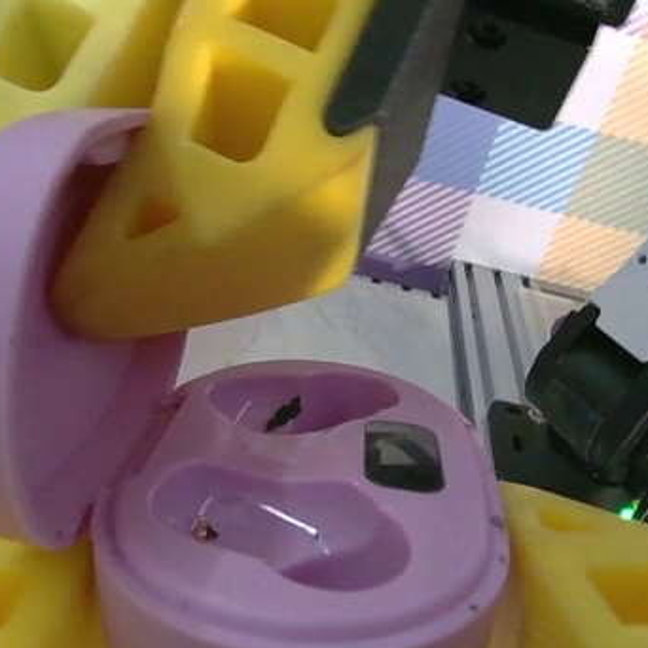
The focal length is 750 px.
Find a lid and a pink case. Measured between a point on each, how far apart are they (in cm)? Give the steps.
Lid: pixel (33, 414), depth ≈ 6.7 cm
Pink case: pixel (268, 565), depth ≈ 6.6 cm
Difference in the image plane ≈ 2.5 cm
Depth difference = 6.7 − 6.6 = 0.1 cm
Straight-line distance = √(difference in the image plane² + depth difference²) = √(2.5² + 0.1²) = 2.5 cm
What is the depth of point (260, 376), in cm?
10.0
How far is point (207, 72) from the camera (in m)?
0.080
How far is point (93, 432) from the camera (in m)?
0.081
